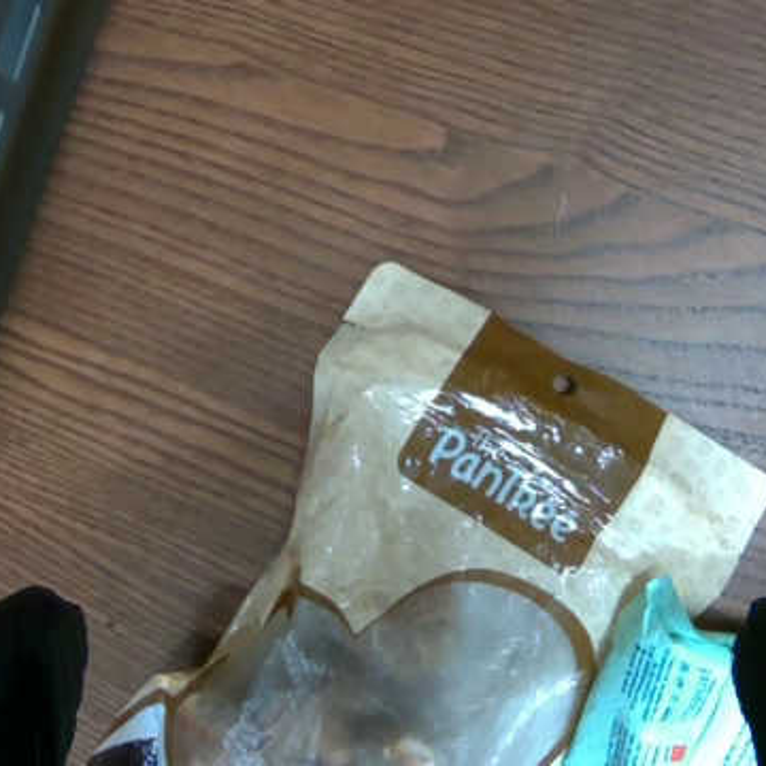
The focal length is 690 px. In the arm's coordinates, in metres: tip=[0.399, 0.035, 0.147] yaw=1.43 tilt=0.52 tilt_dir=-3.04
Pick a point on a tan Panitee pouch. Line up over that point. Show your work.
Tan Panitee pouch: pixel (511, 490)
Where the gripper would land: (452, 507)
Gap right in the image: about 0.018 m
Gap up in the image: about 0.006 m
Image right, in the arm's axes = (cos(yaw), sin(yaw)) = (cos(1.43), sin(1.43)) = (0.140, 0.990)
Image up, in the arm's axes = (-sin(yaw), cos(yaw)) = (-0.990, 0.140)
Move = gap right * image right + gap up * image up = 0.018 * (0.140, 0.990) + 0.006 * (-0.990, 0.140) = (-0.003, 0.019) m
New position = tip + move = (0.399, 0.035) + (-0.003, 0.019) = (0.396, 0.054) m
Distance to move = sqrt((-0.003)^2 + 0.019^2) = 0.019 m
Already lined up (within 0.02 m)? 0.019 < 0.02, so yes
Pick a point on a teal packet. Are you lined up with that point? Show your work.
Teal packet: pixel (662, 715)
Where the gripper would land: (452, 507)
Gap right in the image: about 0.063 m
Gap up in the image: about -0.060 m
Image right, in the arm's axes = (cos(yaw), sin(yaw)) = (cos(1.43), sin(1.43)) = (0.140, 0.990)
Image up, in the arm's axes = (-sin(yaw), cos(yaw)) = (-0.990, 0.140)
Move = gap right * image right + gap up * image up = 0.063 * (0.140, 0.990) + (-0.060) * (-0.990, 0.140) = (0.068, 0.054) m
New position = tip + move = (0.399, 0.035) + (0.068, 0.054) = (0.467, 0.089) m
Distance to move = sqrt(0.068^2 + 0.054^2) = 0.087 m
Lined up (within 0.02 m)? 0.087 >= 0.02, so no
